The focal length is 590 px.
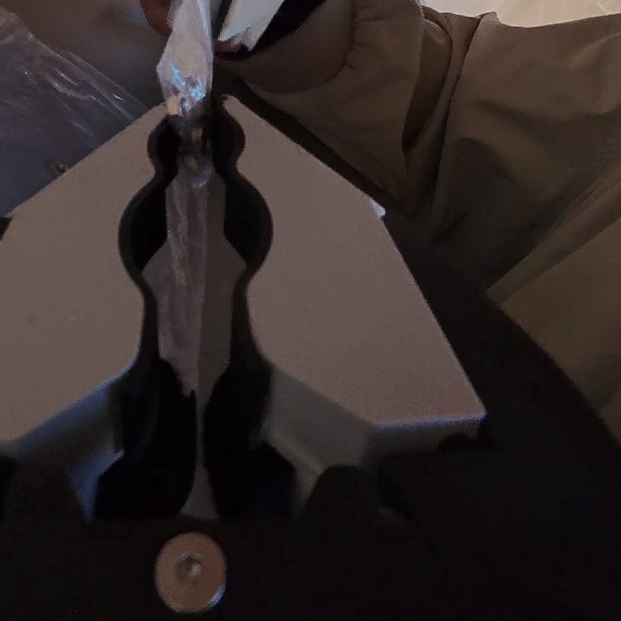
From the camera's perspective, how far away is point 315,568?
0.058 meters

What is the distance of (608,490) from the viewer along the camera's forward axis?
0.072 meters

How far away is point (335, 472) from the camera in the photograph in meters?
0.067

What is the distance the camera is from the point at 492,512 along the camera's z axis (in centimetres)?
6.9

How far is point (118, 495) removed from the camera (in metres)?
0.170

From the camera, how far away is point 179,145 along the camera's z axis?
0.405 ft

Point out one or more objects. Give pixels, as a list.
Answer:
- small clear plastic bag (186,56)

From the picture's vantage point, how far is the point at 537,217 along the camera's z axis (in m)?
0.422
